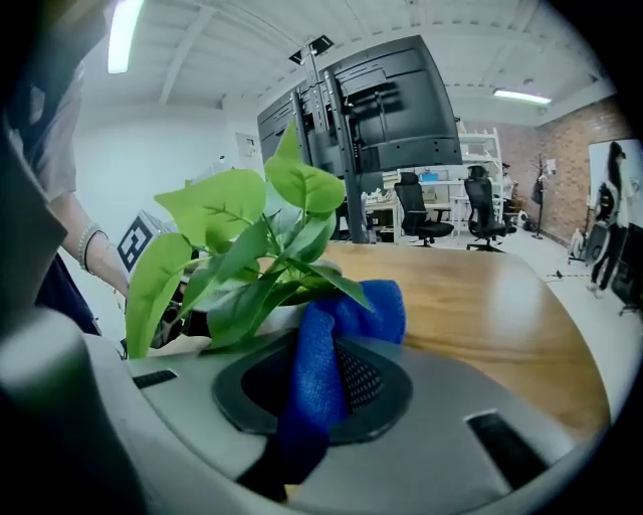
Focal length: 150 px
Operator: Give me the range from the camera to the blue cloth near <387, 311>.
Robot: 10.8 centimetres.
Operator: Is the distance from the camera to the surface at <384, 298> greater than the distance to the surface at <371, 252>?
Robot: No.
Operator: From this vantage point, how far off is the surface at <428, 194>?
Robot: 241.5 centimetres.
Operator: How big is the depth gap between the surface at <297, 115> and the surface at <442, 141>?
Robot: 18.8 centimetres.
Operator: What distance is there between the blue cloth near <387, 311> and the surface at <442, 141>?
Robot: 68.6 centimetres.
Operator: I'm trying to tell which is farther from the camera, the surface at <391, 255> or the surface at <335, 141>.
Robot: The surface at <335, 141>.
Operator: In three-dimensional space, how far apart are the surface at <335, 141> and the surface at <384, 298>?
Robot: 76.8 centimetres.
Operator: How far from the surface at <371, 252> is the surface at <428, 194>?
Robot: 301.5 centimetres.
